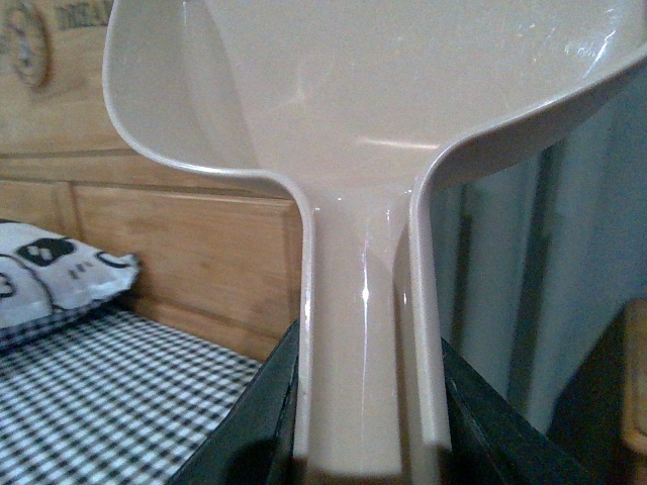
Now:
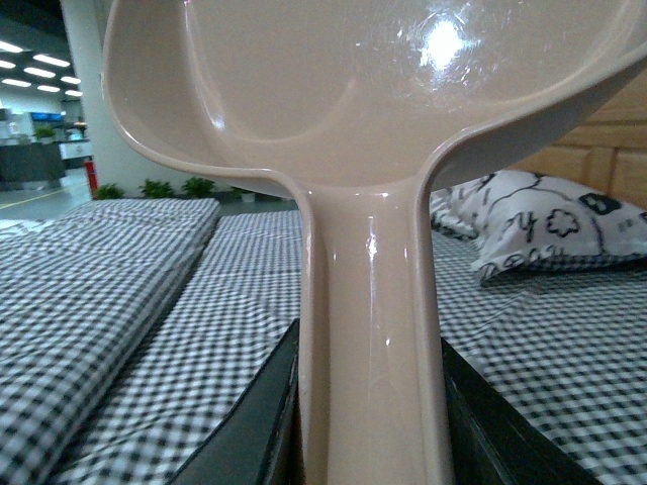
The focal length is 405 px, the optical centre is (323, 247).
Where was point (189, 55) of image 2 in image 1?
[232, 51]
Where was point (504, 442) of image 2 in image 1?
on the gripper
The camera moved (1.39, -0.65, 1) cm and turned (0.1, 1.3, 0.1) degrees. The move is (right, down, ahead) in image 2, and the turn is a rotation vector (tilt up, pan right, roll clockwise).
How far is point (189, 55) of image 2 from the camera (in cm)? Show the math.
In image 1: (232, 51)
Lens distortion: small
With the camera's turn undone = (232, 51) rotated by (-0.1, -1.3, -0.1) degrees = (222, 51)
Disparity in x = 222 - 189 = 33 px
Pixels from centre = 222 - 323 = -101 px
Depth = (focal length * move right - pixels from centre * move ahead) / disparity = (405 * 1.39 - (-101) * 1) / 33 = (562.95 - (-101)) / 33 = 663.95 / 33 = 20.1 cm
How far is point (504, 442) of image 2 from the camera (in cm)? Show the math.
In image 1: it moves with the camera, so can't triangulate
Estimated depth ~ 6.7 cm
